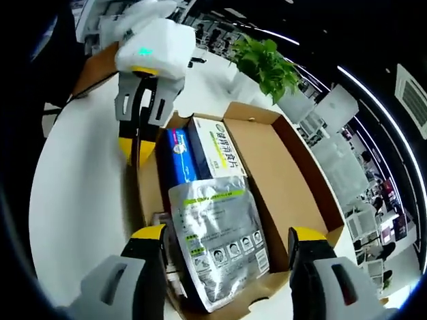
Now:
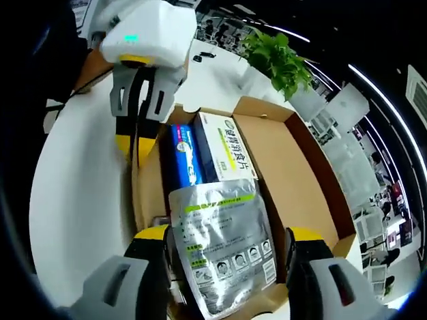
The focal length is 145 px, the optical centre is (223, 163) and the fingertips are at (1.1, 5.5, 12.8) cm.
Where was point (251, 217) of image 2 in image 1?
[242, 210]
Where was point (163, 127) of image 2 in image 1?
[160, 131]
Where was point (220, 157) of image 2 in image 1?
[213, 157]
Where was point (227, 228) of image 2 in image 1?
[221, 220]
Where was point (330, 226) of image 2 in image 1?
[319, 221]
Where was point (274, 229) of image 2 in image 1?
[264, 221]
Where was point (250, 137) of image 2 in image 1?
[239, 139]
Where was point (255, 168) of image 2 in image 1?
[244, 167]
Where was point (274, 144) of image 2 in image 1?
[262, 145]
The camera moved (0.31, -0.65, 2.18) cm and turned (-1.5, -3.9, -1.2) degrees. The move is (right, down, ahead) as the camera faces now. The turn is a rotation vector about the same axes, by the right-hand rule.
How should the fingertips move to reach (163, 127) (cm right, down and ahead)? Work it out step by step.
Same point in image 1: (160, 131)
Lens distortion: small
Corrected for the turn = (160, 131) rotated by (1.5, 3.9, 1.2) degrees = (172, 127)
Parallax in x = 172 - 163 = 9 px, too small to triangulate
Estimated depth ~ 21.9 cm
Right of the camera ~ -9.9 cm
Down from the camera ~ -6.0 cm
Offset = (right, down, depth) - fingertips = (-9.9, -6.0, 21.9) - (1.1, 5.5, 12.8) = (-11.0, -11.5, 9.1) cm
Between the fingers? no
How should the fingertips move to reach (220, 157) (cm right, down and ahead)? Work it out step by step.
Same point in image 1: (213, 157)
Lens distortion: small
Corrected for the turn = (213, 157) rotated by (1.5, 3.9, 1.2) degrees = (223, 153)
Parallax in y = 153 - 157 = -4 px, too small to triangulate
Estimated depth ~ 17.9 cm
Right of the camera = (x - centre x) * depth / focal length = (220 - 223) * 17.9 / 145 = -0.4 cm
Down from the camera = (y - centre y) * depth / focal length = (157 - 163) * 17.9 / 145 = -0.7 cm
Offset = (right, down, depth) - fingertips = (-0.4, -0.7, 17.9) - (1.1, 5.5, 12.8) = (-1.5, -6.2, 5.1) cm
Between the fingers? no
